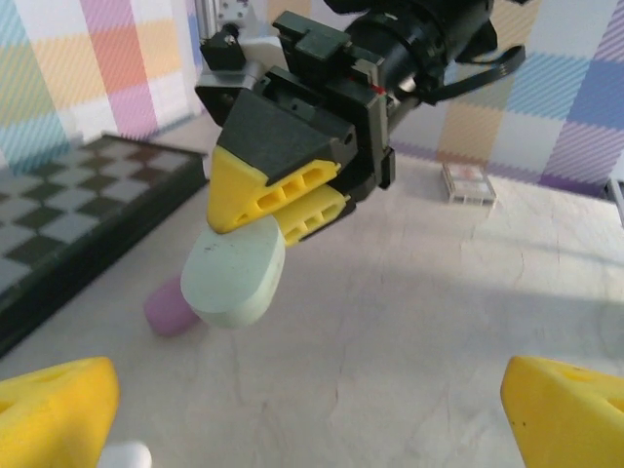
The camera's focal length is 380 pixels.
**Which sits further from the lens, the spot at pixel column 438, row 203 or the pink-purple earbud seen at column 168, row 310? Answer in a sentence.**
My answer is the spot at pixel column 438, row 203.

**Which sits further from the lens, the spot at pixel column 103, row 57 or the spot at pixel column 80, row 173? Answer in a sentence.**
My answer is the spot at pixel column 103, row 57.

**Which sits further from the lens, the spot at pixel column 566, row 165 or the spot at pixel column 90, row 188? Answer in a sentence.**
My answer is the spot at pixel column 566, row 165.

**Which sits further from the lens, the spot at pixel column 340, row 433 or the spot at pixel column 108, row 312? Answer in a sentence.**
My answer is the spot at pixel column 108, row 312.

